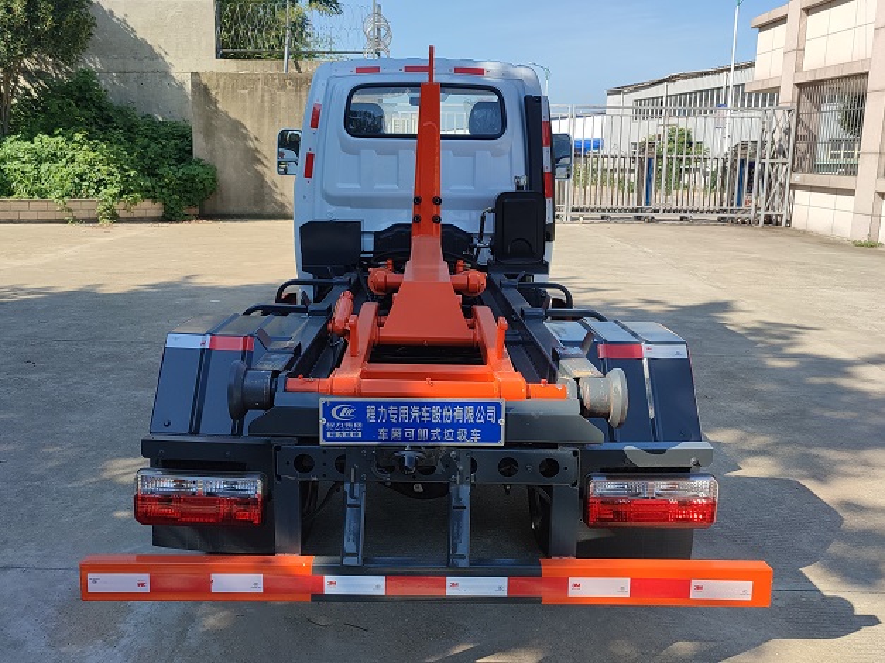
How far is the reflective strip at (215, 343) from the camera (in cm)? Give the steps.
Edge pixels: (165, 340), (254, 344)
Real span ≈ 30.4 cm
Apparent span = √((254 - 165)² + (344 - 340)²) = 89 px
Focal length ≈ 640 px
Distance = focal length · real span / apparent span = 640 · 30.4 / 89 = 218.6 cm
